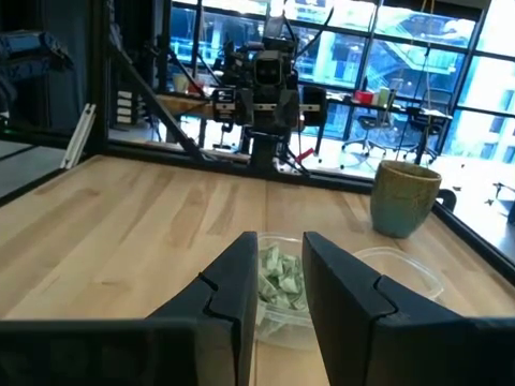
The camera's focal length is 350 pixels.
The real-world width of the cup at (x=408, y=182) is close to 91 mm.
